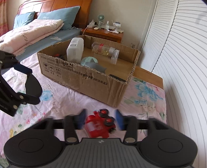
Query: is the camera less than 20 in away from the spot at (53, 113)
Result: Yes
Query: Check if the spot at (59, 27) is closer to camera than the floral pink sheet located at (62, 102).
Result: No
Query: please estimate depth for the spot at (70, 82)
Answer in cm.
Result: 22.8 cm
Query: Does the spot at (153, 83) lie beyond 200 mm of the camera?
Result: Yes
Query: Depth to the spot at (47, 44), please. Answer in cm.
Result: 66.7 cm
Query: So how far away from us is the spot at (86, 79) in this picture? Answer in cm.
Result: 20.2 cm
